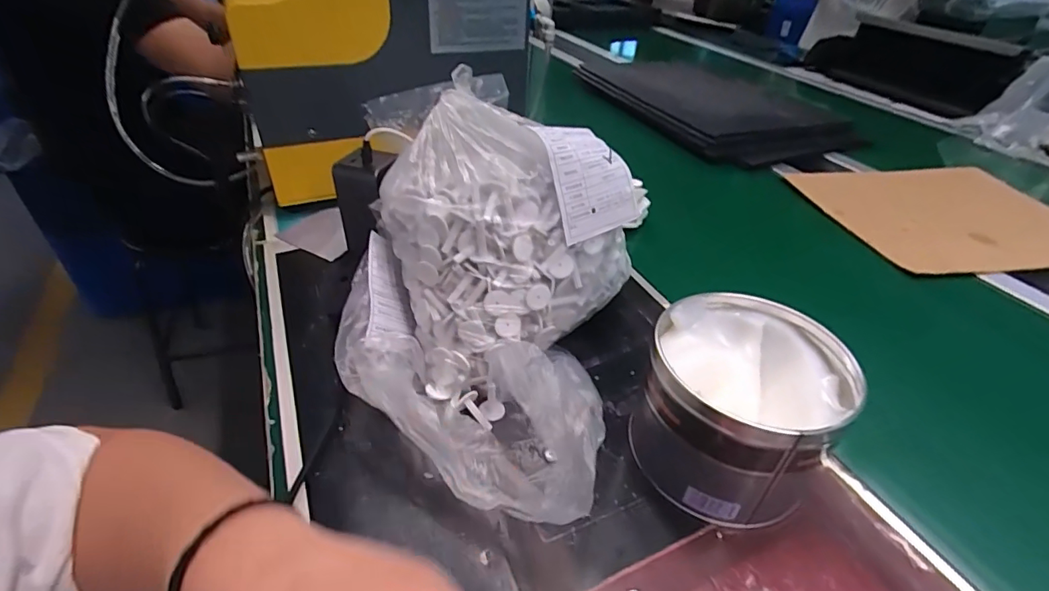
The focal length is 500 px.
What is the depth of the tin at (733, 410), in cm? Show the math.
Edges: (633, 410), (861, 409)
Physical size ≈ 16.1 cm
Apparent size = √((861 − 633)² + (410 − 409)²) = 228 px
Distance = focal length × physical size / apparent size = 500 × 16.1 / 228 = 35.3 cm
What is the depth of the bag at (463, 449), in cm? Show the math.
Edges: (341, 317), (594, 477)
Physical size ≈ 21.9 cm
Apparent size = √((594 − 341)² + (477 − 317)²) = 299 px
Distance = focal length × physical size / apparent size = 500 × 21.9 / 299 = 36.6 cm
